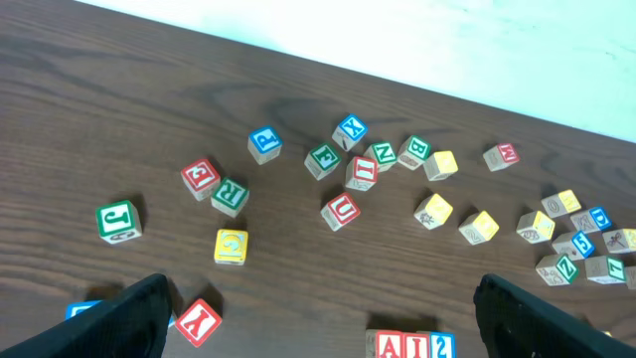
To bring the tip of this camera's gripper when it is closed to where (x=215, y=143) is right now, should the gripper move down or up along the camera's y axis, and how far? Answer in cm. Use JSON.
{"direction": "up", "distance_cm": 7.7}

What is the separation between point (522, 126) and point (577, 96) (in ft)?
0.284

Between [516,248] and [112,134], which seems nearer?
[112,134]

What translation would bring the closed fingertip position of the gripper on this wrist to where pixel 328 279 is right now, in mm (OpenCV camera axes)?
(10, 79, 269)

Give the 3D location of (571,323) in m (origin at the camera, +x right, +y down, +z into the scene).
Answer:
(0.051, 0.029, 0.065)

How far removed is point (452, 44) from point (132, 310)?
476mm

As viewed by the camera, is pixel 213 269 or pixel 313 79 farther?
pixel 313 79

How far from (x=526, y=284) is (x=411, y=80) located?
1.091ft

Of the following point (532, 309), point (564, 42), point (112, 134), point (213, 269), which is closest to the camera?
point (532, 309)

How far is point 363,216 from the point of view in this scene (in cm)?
40.4

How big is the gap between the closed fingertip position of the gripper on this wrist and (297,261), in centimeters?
27.5

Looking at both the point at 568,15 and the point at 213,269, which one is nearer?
the point at 213,269

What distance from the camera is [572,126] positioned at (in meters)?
0.576

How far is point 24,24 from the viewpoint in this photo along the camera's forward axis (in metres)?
0.385

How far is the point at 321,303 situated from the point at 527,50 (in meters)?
0.426

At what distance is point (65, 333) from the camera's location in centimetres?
6.1

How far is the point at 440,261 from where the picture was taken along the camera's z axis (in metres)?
0.408

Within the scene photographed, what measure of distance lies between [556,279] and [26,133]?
656mm

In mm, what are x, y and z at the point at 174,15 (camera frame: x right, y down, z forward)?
(-195, -219, 428)

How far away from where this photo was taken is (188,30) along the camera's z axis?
442 mm

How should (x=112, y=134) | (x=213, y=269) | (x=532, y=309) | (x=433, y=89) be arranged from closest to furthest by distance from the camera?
(x=532, y=309)
(x=213, y=269)
(x=112, y=134)
(x=433, y=89)

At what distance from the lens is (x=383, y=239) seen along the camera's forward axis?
0.399 metres

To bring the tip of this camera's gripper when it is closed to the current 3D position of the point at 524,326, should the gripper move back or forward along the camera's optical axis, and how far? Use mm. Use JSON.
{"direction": "back", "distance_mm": 21}

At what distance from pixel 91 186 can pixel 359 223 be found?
0.980 ft

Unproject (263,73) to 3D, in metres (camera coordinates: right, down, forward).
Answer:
(-0.078, -0.147, 0.447)

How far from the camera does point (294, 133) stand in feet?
1.387

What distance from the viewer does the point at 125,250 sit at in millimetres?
323
